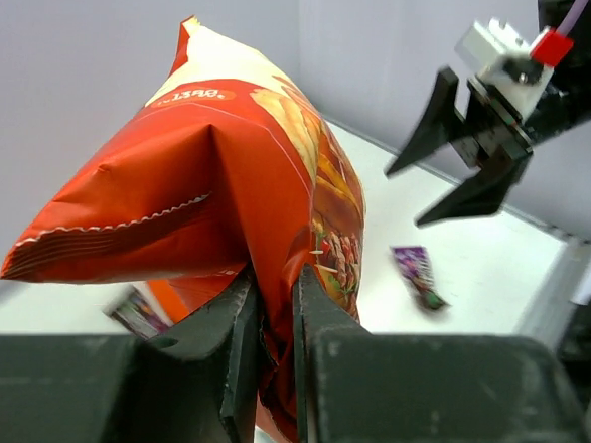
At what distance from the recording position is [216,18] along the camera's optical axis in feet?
2.413

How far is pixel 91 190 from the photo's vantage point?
0.097m

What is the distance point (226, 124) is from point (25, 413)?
9.0 centimetres

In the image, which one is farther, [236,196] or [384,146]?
[384,146]

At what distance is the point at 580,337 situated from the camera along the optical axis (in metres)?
0.512

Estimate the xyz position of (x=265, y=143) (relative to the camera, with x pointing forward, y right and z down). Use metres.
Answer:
(0.115, -0.009, -0.022)

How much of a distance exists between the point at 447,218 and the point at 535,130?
107mm

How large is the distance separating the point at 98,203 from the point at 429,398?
0.092 metres

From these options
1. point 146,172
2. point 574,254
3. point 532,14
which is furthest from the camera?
point 574,254

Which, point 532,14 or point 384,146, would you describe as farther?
point 384,146

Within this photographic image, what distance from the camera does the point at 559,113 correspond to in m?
0.339

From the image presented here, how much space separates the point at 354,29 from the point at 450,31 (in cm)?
20.4

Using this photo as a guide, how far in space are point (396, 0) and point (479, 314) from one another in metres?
0.577

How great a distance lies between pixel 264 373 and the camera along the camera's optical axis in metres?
0.114

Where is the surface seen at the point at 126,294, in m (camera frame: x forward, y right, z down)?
(0.691, -0.298, 0.129)

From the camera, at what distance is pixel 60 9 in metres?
0.534

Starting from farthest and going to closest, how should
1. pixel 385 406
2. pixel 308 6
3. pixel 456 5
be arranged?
1. pixel 308 6
2. pixel 456 5
3. pixel 385 406

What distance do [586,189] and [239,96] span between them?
79.7 centimetres

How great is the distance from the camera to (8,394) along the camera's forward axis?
3.1cm

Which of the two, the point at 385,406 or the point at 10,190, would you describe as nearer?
the point at 385,406

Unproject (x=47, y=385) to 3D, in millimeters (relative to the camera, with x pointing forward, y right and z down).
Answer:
(31, -20, 13)

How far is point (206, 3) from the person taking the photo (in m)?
0.702

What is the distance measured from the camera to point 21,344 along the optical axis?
0.034m
